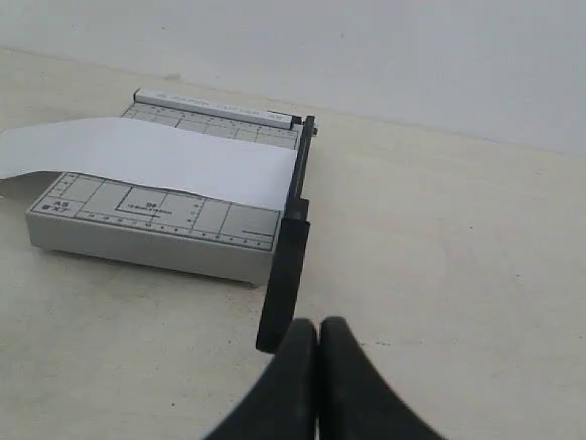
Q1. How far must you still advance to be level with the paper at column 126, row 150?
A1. 32.9cm

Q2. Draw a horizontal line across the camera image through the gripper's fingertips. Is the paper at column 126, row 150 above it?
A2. yes

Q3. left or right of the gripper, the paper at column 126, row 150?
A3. left

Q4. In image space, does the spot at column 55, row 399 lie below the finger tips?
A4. yes

